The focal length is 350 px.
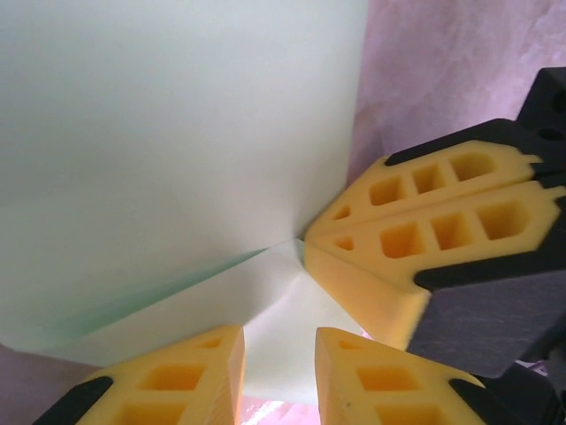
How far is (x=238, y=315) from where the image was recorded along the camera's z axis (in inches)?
3.65

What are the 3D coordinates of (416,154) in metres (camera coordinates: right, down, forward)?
(0.042, -0.019, 0.105)

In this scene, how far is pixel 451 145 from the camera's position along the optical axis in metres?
0.10

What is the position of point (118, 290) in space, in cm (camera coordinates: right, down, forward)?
(-3.3, 1.5, 7.1)

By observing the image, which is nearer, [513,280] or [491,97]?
[513,280]

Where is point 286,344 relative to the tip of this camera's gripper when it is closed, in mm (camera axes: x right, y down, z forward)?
(2, 8, 20)

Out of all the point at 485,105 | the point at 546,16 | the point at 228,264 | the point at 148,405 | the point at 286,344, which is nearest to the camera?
the point at 148,405

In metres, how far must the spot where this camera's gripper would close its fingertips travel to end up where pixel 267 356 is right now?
0.02

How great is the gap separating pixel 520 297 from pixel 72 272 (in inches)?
3.41

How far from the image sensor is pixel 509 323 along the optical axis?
7.5cm

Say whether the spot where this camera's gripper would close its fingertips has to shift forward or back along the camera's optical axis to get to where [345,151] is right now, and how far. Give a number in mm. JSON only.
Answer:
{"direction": "forward", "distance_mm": 19}

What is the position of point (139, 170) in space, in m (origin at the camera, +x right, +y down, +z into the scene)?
(-0.027, -0.009, 0.067)

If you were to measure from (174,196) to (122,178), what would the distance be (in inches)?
0.44

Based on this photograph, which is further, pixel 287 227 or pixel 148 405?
pixel 287 227

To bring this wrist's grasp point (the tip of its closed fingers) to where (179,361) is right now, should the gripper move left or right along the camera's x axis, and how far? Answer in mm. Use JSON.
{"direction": "left", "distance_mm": 21}

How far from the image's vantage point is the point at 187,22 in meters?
0.07

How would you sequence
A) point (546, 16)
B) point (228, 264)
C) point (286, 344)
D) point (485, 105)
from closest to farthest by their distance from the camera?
point (228, 264)
point (286, 344)
point (485, 105)
point (546, 16)

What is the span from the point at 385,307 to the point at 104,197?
0.209 feet

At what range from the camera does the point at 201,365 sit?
0.07 metres

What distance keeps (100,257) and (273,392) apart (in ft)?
0.25

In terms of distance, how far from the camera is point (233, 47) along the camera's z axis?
0.245 feet

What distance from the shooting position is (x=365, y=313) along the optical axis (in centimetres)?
8.9

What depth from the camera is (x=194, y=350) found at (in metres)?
0.07

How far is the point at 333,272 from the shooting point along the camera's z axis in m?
0.10

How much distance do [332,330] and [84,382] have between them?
0.177 feet

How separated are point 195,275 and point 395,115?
0.09 m

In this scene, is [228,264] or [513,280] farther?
[228,264]
